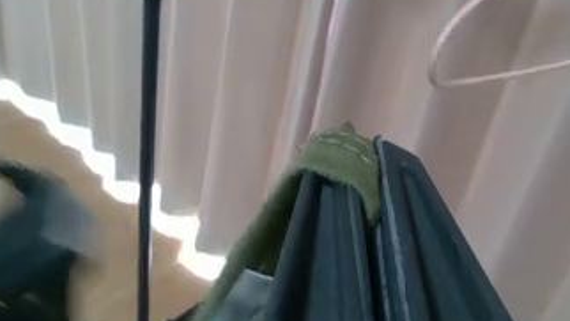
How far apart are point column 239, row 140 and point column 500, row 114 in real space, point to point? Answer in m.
0.476 m
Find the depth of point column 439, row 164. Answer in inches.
35.1 in
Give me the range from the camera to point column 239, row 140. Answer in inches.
42.4 in
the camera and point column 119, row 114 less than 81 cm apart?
No
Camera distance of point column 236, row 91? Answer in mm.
1024 mm
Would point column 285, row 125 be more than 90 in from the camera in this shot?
No
